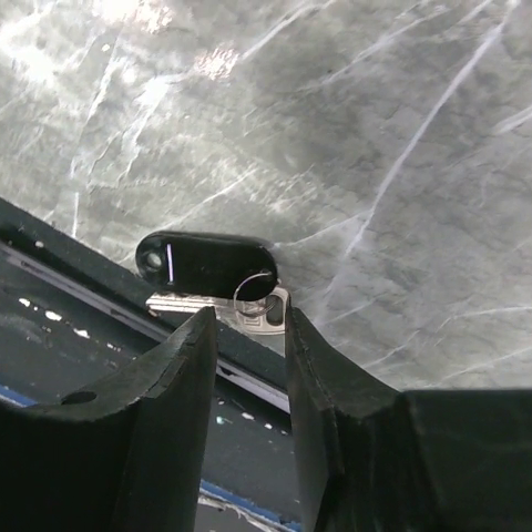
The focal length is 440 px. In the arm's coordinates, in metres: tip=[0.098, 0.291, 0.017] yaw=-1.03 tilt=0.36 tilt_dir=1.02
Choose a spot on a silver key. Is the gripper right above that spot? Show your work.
Silver key: pixel (267, 308)
Where the gripper would land: (251, 309)
Offset right in the picture ≈ 0.006 m
Offset up in the picture ≈ 0.000 m
Picture right, in the arm's axes = (cos(yaw), sin(yaw)) = (cos(-1.03), sin(-1.03)) = (0.515, -0.857)
Picture up, in the arm's axes = (-sin(yaw), cos(yaw)) = (0.857, 0.515)
Move = offset right · picture right + offset up · picture up = 0.006 · (0.515, -0.857) + 0.000 · (0.857, 0.515) = (0.003, -0.005) m
Goal = tip + move = (0.098, 0.291) + (0.003, -0.005) = (0.101, 0.286) m
Length of the move = √(0.003² + (-0.005)²) = 0.006 m
Lined up (within 0.02 m)? 0.006 < 0.02, so yes
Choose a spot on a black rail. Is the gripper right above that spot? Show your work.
Black rail: pixel (34, 277)
Where the gripper would land: (251, 309)
Offset right in the picture ≈ -0.085 m
Offset up in the picture ≈ 0.002 m
Picture right, in the arm's axes = (cos(yaw), sin(yaw)) = (cos(-1.03), sin(-1.03)) = (0.515, -0.857)
Picture up, in the arm's axes = (-sin(yaw), cos(yaw)) = (0.857, 0.515)
Move = offset right · picture right + offset up · picture up = -0.085 · (0.515, -0.857) + 0.002 · (0.857, 0.515) = (-0.042, 0.074) m
Goal = tip + move = (0.098, 0.291) + (-0.042, 0.074) = (0.056, 0.365) m
Length of the move = √((-0.042)² + 0.074²) = 0.085 m
Lined up (within 0.02 m)? 0.085 ≥ 0.02, so no
